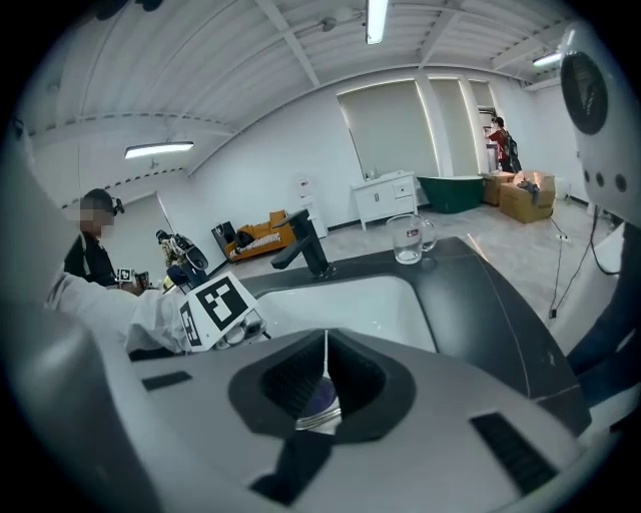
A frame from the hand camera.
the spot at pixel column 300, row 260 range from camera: 7.9 feet
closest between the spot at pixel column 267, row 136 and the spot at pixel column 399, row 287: the spot at pixel column 399, row 287
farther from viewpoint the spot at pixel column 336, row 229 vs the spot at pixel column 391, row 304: the spot at pixel column 336, row 229
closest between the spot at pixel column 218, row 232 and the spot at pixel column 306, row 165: the spot at pixel column 306, row 165
